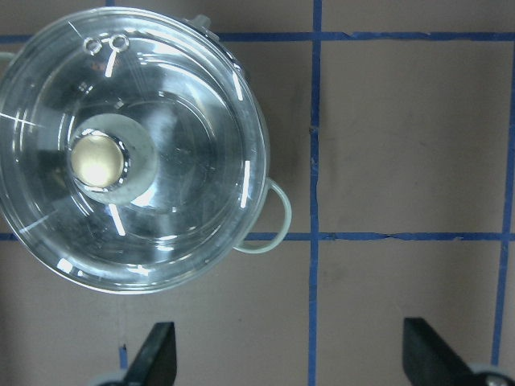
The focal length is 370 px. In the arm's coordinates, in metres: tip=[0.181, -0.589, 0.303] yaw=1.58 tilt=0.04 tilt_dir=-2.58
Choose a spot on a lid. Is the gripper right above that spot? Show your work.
Lid: at (134, 148)
Spot straight below the gripper: (277, 245)
Gap right in the picture ~ -0.107 m
Gap up in the picture ~ 0.086 m
Picture right, in the arm's axes = (cos(yaw), sin(yaw)) = (cos(1.58), sin(1.58)) = (-0.009, 1.000)
Picture up, in the arm's axes = (-sin(yaw), cos(yaw)) = (-1.000, -0.009)
Move = gap right * picture right + gap up * picture up = -0.107 * (-0.009, 1.000) + 0.086 * (-1.000, -0.009) = (-0.085, -0.108) m
New position = tip + move = (0.181, -0.589) + (-0.085, -0.108) = (0.096, -0.697) m
Distance to move = sqrt((-0.085)**2 + (-0.108)**2) = 0.137 m
Lined up (within 0.02 m)? 0.137 >= 0.02, so no
